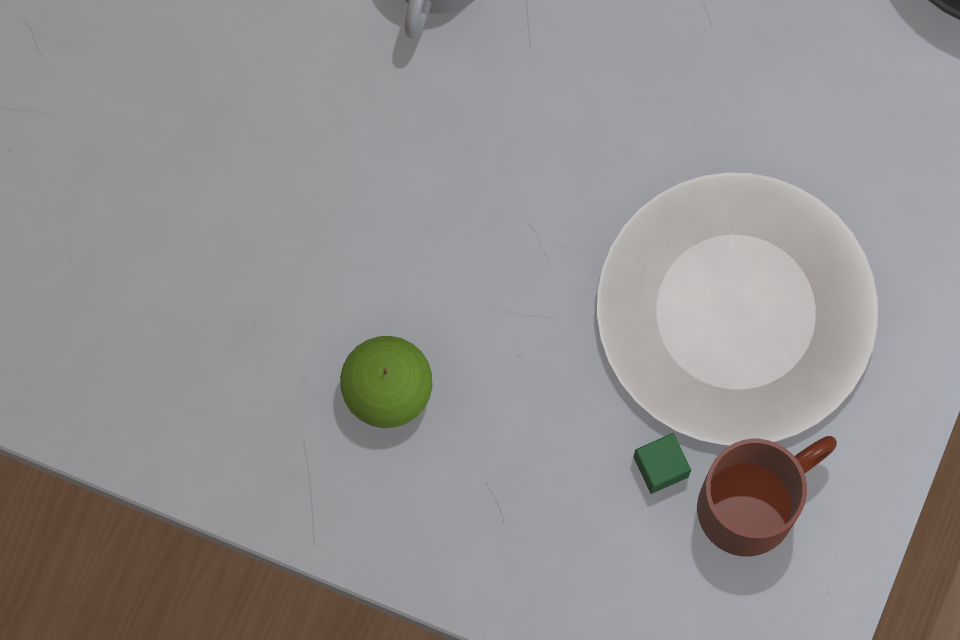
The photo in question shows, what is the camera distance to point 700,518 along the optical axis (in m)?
2.069

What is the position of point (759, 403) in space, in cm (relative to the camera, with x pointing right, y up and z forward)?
(19.7, -5.9, 209.1)

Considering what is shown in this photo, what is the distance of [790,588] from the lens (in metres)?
2.070

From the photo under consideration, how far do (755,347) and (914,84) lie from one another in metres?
0.231

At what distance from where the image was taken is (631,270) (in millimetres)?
2111

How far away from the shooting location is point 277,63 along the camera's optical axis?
2.158 metres

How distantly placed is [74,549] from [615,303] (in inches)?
34.90

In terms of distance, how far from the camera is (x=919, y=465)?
209.1 cm

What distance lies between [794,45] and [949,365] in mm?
260

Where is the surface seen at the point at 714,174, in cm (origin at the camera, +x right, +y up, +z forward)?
(16.7, 10.4, 212.4)

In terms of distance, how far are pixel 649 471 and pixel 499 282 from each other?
178mm

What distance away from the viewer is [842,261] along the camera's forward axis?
2112 millimetres

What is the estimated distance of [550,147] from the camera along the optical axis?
7.035 feet

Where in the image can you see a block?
[662, 463]

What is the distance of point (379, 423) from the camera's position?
2.058m
